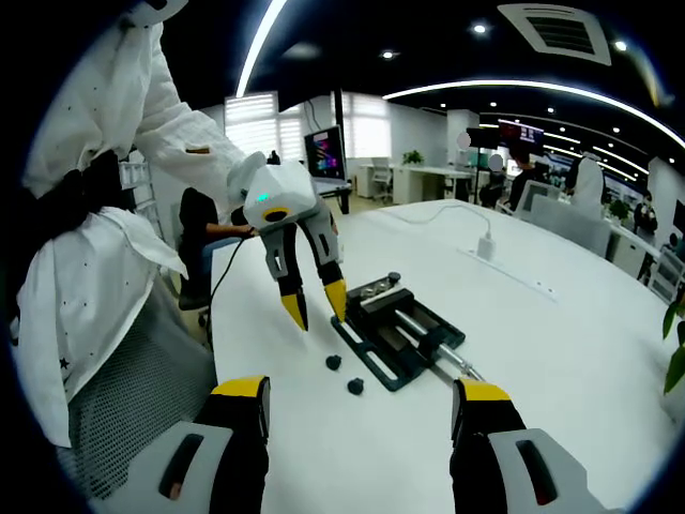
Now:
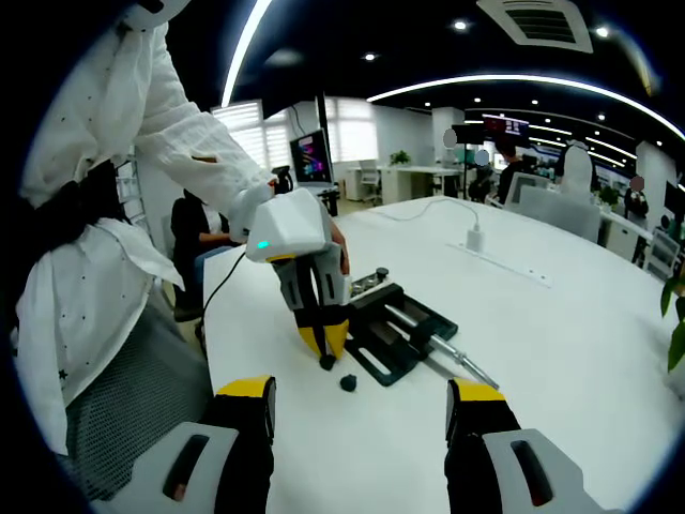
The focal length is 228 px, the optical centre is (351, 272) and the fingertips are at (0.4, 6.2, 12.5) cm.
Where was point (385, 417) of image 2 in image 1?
[389, 421]
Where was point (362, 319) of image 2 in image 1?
[372, 323]
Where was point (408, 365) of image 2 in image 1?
[414, 372]
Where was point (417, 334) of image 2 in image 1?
[426, 342]
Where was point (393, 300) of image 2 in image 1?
[403, 305]
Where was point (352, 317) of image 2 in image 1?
[362, 321]
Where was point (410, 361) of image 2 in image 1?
[417, 368]
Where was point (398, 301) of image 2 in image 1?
[408, 307]
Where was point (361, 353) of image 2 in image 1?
[369, 357]
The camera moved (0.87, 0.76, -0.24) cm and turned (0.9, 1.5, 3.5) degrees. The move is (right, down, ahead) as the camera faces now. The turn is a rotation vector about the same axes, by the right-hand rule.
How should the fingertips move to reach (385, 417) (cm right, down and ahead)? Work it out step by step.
In image 1: (389, 421)
Lens distortion: too large to triangulate
Depth ≈ 19.3 cm
Right of the camera ≈ 3.4 cm
Down from the camera ≈ 14.4 cm
Offset = (right, down, depth) - fingertips = (3.4, 14.4, 19.3) - (0.4, 6.2, 12.5) = (3.0, 8.2, 6.8) cm
Between the fingers? no
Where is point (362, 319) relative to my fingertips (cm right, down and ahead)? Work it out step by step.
In image 1: (372, 323)
Lens distortion: small
Without the rotation = (372, 323) rotated by (-0.9, -1.5, -3.5) degrees = (369, 325)
Shift in x = 369 - 362 = 7 px, too small to triangulate
Depth ≈ 28.6 cm
Right of the camera = (x - centre x) · depth / focal length = (362 - 351) · 28.6 / 228 = 1.4 cm
Down from the camera = (y - centre y) · depth / focal length = (319 - 272) · 28.6 / 228 = 5.9 cm
Offset = (right, down, depth) - fingertips = (1.4, 5.9, 28.6) - (0.4, 6.2, 12.5) = (1.0, -0.3, 16.1) cm
Between the fingers? no
